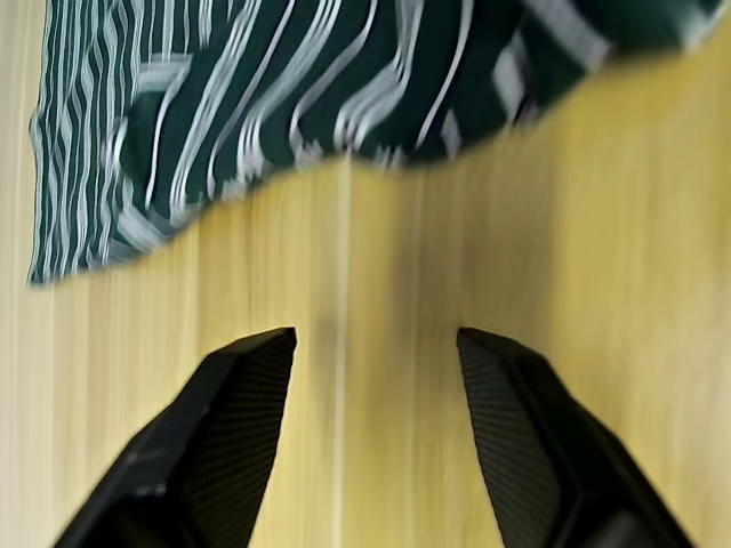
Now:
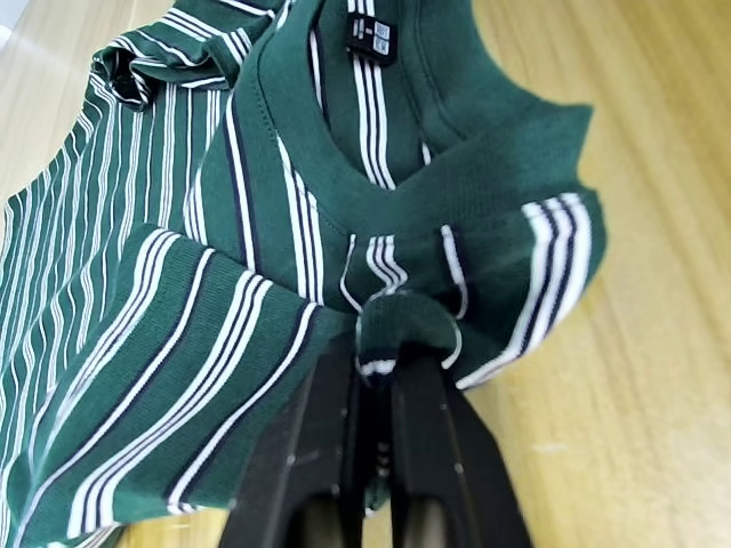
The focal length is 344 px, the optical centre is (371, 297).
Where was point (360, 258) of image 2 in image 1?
out of view
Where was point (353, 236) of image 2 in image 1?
out of view
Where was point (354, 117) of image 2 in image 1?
out of view
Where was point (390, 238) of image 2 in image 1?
out of view
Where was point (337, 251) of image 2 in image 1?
out of view
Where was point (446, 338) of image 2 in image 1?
moved
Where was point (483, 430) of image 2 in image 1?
on the gripper
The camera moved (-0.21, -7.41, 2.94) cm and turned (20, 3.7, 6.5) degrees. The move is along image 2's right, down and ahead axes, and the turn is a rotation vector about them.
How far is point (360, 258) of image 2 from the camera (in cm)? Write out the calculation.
Match in image 1: out of view, so can't triangulate
Depth ≈ 11.7 cm
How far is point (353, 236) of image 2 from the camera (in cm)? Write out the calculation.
Match in image 1: out of view, so can't triangulate
Depth ≈ 12.3 cm
